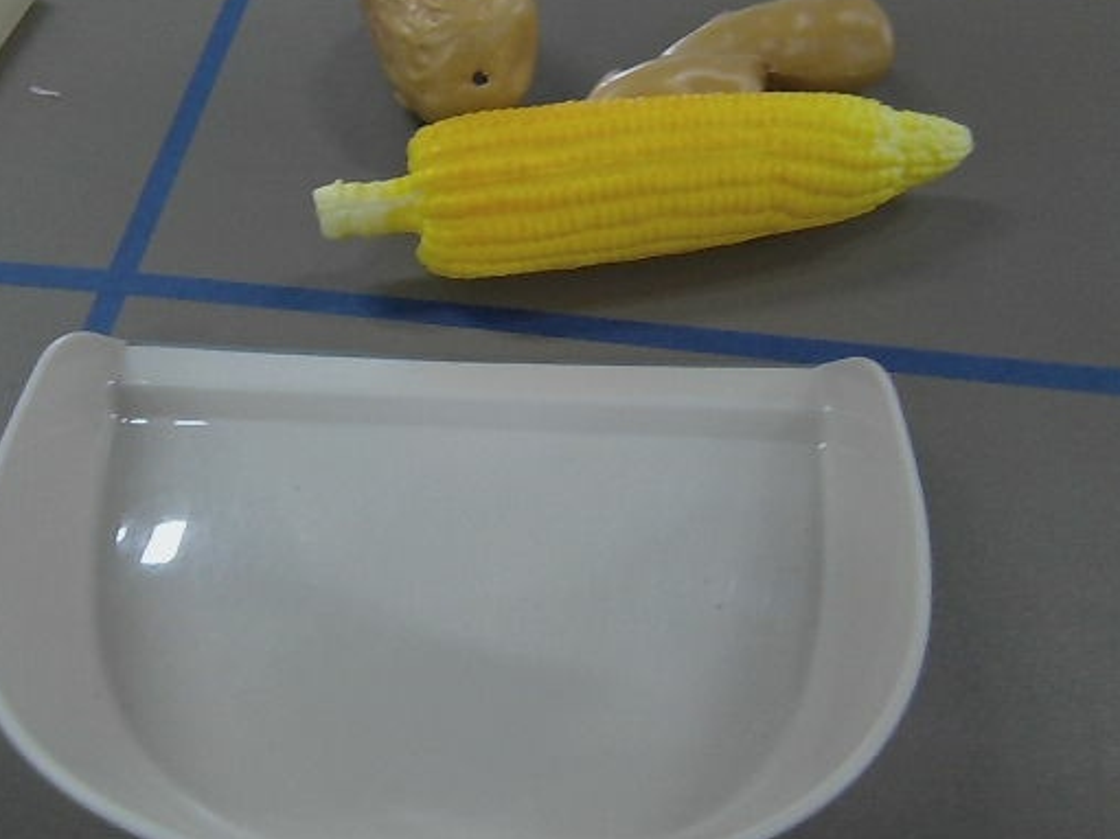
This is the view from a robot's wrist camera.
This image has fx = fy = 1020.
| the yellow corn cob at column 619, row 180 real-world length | 8.2 in |
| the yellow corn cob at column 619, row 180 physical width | 1.9 in |
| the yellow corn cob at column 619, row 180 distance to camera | 12.0 in |
